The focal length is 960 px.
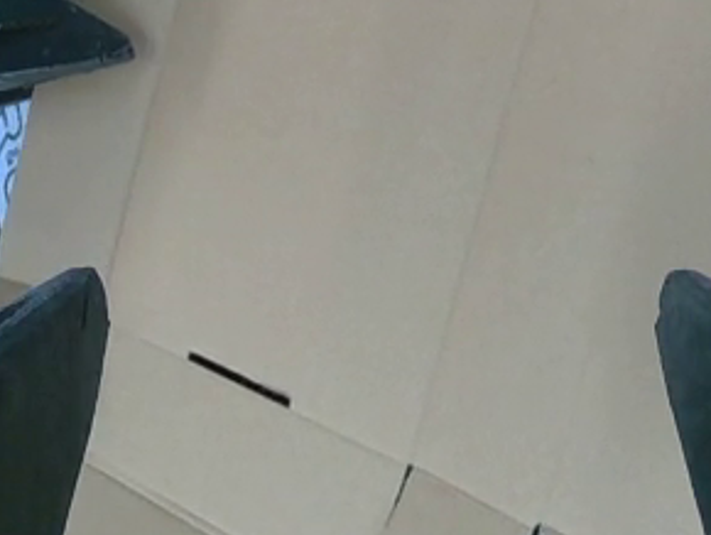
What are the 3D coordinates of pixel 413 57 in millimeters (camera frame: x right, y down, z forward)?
(24, -87, 393)

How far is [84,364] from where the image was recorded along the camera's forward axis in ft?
0.463

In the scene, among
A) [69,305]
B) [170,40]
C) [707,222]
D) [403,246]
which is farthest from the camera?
[170,40]

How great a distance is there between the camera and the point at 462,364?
0.371 meters

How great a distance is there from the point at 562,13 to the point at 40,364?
279mm

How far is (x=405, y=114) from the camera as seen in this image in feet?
1.293

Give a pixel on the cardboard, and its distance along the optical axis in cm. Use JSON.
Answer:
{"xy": [577, 52], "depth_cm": 34.8}

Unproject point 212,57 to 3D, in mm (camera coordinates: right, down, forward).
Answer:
(-68, -100, 451)

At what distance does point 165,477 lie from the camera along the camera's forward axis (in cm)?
46.6

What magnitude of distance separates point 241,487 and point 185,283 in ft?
0.323

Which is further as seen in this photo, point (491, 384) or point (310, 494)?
point (310, 494)

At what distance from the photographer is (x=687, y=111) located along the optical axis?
0.322m

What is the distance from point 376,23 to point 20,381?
1.038 ft

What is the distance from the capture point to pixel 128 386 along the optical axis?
19.21 inches

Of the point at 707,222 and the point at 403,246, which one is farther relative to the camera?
the point at 403,246

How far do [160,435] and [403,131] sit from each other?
0.191 metres

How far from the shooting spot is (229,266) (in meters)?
0.447

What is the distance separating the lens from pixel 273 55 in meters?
0.438
